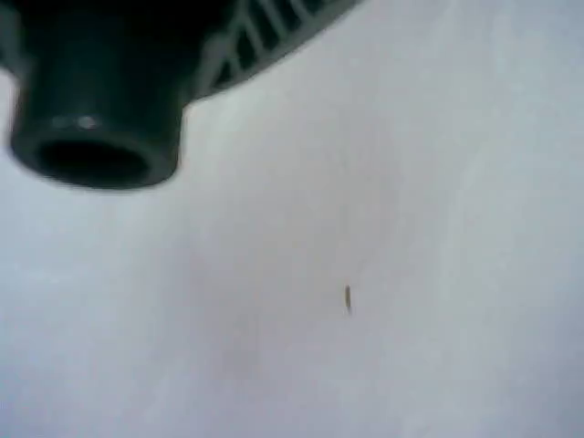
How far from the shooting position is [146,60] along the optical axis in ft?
0.150

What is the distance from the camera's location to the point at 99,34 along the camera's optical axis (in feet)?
0.147

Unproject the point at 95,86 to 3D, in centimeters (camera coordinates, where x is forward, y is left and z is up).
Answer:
(4.4, 2.0, 1.3)

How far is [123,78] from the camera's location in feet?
0.146

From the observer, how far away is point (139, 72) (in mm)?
45

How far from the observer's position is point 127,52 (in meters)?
0.045

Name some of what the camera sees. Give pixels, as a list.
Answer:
- black sleeve [92, 137]

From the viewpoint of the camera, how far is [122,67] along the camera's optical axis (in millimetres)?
45

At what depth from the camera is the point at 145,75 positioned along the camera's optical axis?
0.045 m

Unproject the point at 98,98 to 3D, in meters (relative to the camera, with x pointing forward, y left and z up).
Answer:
(0.044, 0.020, 0.012)

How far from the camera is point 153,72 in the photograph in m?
0.046
